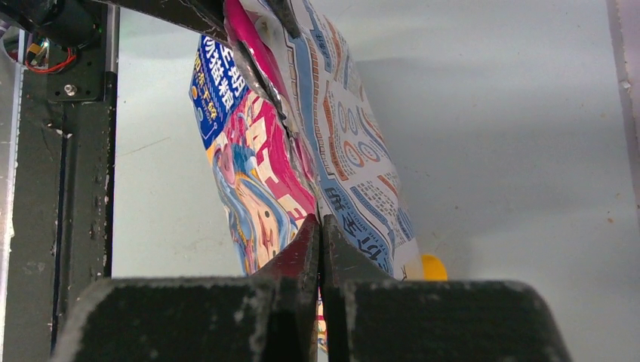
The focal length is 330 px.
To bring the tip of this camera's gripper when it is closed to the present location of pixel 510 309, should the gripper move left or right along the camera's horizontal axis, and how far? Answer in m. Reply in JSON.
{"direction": "right", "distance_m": 0.019}

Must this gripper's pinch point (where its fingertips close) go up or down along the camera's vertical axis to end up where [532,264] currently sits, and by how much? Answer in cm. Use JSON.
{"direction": "down", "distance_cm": 9.2}

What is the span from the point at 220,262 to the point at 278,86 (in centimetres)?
33.4

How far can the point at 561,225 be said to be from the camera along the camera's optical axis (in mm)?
433

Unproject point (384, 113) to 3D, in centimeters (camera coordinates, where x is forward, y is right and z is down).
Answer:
(44.6, 8.5, -9.3)

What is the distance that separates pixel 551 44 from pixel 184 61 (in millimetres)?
522

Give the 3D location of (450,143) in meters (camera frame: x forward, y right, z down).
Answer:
(0.443, 0.175, -0.052)

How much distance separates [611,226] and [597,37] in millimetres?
272

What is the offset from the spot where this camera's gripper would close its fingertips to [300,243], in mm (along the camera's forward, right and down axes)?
(-45, -6, 2)

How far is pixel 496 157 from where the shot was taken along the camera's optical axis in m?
0.44

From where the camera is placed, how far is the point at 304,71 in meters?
0.17

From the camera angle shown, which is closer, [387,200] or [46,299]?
[387,200]

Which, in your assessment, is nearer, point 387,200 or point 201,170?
point 387,200

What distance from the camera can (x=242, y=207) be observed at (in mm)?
240

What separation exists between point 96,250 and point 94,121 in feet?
0.56

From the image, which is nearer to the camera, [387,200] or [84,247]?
[387,200]

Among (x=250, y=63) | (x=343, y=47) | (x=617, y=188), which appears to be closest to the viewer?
(x=250, y=63)

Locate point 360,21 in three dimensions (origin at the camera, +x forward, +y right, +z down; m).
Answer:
(0.461, 0.053, -0.228)

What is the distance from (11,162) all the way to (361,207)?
0.49m

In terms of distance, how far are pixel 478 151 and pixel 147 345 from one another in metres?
0.48

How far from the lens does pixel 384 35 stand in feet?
1.51

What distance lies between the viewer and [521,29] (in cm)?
46.4

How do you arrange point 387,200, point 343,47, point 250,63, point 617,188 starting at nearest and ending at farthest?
1. point 250,63
2. point 387,200
3. point 343,47
4. point 617,188

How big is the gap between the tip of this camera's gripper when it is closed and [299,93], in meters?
0.06

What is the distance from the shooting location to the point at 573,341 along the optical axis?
0.42 m

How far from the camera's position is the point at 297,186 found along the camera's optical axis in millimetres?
161

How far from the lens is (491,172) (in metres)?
0.44
